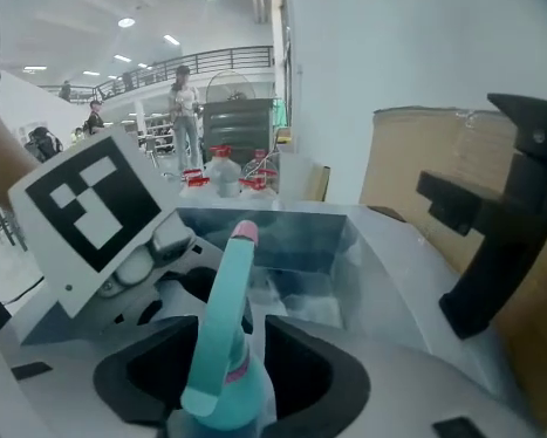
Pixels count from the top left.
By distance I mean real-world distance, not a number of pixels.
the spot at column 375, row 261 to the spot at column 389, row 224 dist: 11 cm
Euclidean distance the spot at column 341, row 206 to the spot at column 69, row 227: 37 cm
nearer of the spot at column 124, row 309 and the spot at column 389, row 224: the spot at column 124, row 309
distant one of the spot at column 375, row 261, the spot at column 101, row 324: the spot at column 375, row 261
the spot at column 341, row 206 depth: 33 cm
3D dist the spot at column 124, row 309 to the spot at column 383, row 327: 25 cm
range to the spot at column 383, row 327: 17 cm
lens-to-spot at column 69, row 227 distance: 5 cm
